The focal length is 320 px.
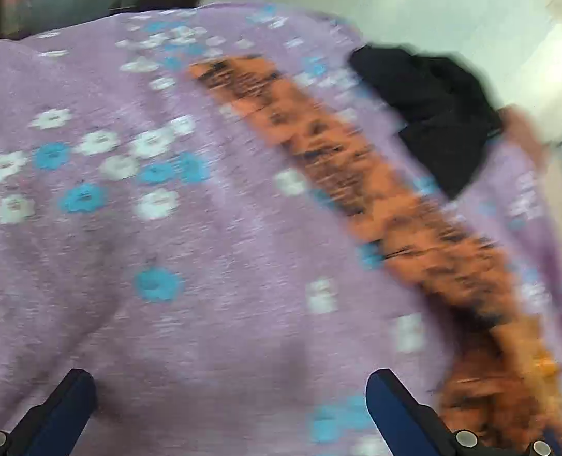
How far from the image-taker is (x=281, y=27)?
0.428 meters

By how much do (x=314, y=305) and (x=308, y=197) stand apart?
0.234 feet

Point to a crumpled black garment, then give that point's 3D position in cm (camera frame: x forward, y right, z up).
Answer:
[432, 116], at (38.3, 21.0, 15.7)

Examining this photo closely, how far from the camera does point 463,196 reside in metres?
0.387

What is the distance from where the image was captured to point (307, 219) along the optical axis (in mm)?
179

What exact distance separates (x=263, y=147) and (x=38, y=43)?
221 mm

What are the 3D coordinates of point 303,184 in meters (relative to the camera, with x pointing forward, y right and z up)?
(0.199, 0.014, 0.027)

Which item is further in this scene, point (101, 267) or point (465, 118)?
point (465, 118)

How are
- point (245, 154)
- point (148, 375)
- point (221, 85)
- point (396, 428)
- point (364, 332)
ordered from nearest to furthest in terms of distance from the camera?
point (396, 428), point (148, 375), point (364, 332), point (245, 154), point (221, 85)

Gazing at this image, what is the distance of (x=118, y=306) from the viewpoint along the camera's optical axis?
10.9 cm

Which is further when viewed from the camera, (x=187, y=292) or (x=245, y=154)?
(x=245, y=154)

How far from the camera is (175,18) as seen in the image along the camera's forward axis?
306 millimetres

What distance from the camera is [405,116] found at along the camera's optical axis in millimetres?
396

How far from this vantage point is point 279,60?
1.105 ft

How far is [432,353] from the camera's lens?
175mm

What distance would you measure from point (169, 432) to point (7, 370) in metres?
0.064

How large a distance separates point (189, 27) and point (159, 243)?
0.292 m

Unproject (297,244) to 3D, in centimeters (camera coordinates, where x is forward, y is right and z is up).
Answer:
(16.4, 0.9, -0.8)
